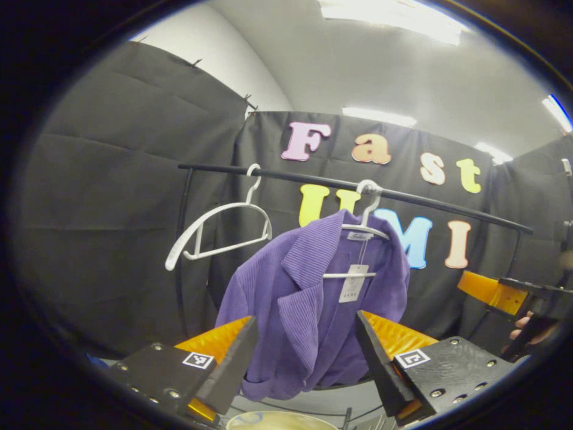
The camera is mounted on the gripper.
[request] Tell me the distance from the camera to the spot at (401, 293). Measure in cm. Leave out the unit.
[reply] 31.0
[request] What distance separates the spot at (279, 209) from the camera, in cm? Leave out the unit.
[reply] 115.2
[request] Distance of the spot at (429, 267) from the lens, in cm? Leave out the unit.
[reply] 81.9
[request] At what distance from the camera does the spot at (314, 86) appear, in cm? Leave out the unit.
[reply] 200.2
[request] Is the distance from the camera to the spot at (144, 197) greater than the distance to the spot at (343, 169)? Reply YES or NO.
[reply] NO
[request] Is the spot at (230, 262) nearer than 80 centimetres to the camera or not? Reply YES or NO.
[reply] NO
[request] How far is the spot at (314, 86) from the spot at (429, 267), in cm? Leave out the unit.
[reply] 258.1
